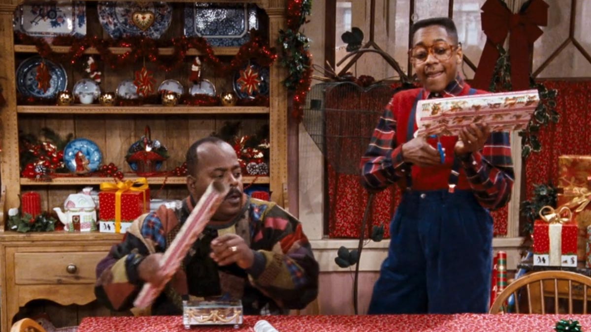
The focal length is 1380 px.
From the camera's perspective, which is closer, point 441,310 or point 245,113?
point 441,310

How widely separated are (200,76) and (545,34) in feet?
5.83

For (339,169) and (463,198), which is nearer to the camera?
(463,198)

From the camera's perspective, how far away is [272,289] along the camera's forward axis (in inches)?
151

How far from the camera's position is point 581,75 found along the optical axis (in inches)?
277

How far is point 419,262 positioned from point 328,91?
251cm

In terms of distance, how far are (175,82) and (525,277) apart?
3.19m

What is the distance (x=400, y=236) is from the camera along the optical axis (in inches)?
164

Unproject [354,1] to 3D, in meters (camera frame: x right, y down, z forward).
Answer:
(0.30, -0.83, 6.91)

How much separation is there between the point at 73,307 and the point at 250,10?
1.83 meters

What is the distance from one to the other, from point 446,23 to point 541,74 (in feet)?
10.3

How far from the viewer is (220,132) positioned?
691 cm

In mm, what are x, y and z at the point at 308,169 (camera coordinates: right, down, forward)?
(64, 20, 7066)

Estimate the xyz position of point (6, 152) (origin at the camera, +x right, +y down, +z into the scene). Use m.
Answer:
(-1.34, -0.06, 6.41)

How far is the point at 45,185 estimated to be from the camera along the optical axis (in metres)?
6.93

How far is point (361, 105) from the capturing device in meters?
6.64

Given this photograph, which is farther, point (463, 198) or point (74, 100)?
point (74, 100)

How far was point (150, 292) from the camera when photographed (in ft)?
10.4

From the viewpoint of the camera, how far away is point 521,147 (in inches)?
280

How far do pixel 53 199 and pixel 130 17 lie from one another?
105cm

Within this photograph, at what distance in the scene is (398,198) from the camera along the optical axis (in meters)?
7.12
